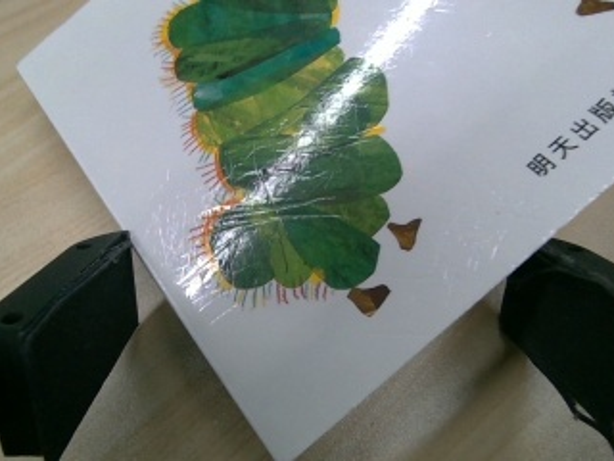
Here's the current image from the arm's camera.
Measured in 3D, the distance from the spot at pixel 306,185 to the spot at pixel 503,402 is 6.5 cm.
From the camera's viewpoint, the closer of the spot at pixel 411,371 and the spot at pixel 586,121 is the spot at pixel 586,121.
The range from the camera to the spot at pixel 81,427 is 8.9 cm.
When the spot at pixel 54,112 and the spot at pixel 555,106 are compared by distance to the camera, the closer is the spot at pixel 555,106.
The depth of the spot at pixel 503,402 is 9.4 cm.
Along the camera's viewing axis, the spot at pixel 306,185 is 8.2 cm out.
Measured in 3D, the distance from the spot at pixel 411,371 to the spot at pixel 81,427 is 7.5 cm.
